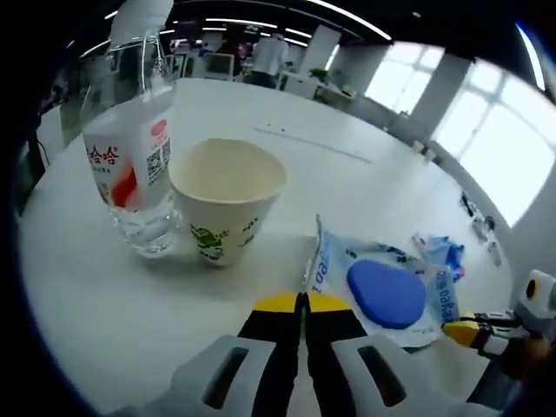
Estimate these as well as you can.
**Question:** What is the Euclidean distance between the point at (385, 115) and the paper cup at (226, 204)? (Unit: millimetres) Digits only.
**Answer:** 2460

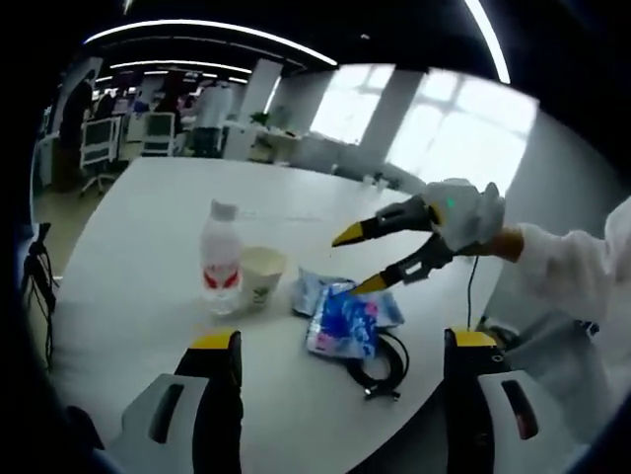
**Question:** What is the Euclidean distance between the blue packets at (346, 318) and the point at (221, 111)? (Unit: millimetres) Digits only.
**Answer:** 2745

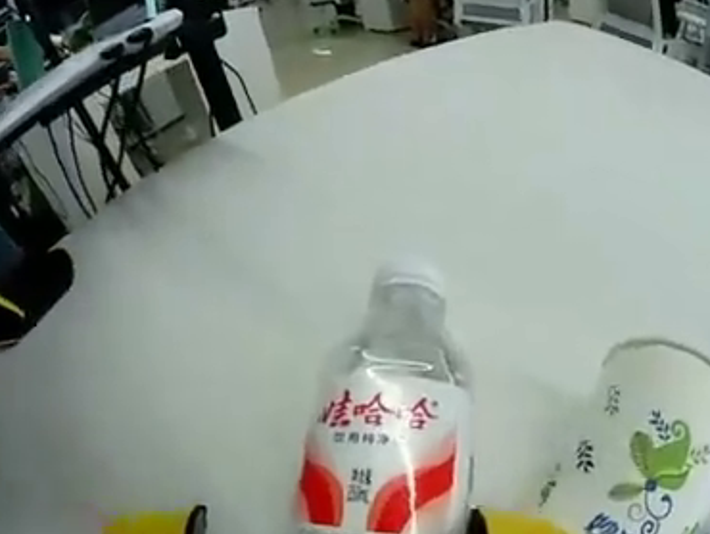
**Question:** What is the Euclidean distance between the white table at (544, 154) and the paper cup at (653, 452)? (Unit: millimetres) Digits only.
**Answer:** 269

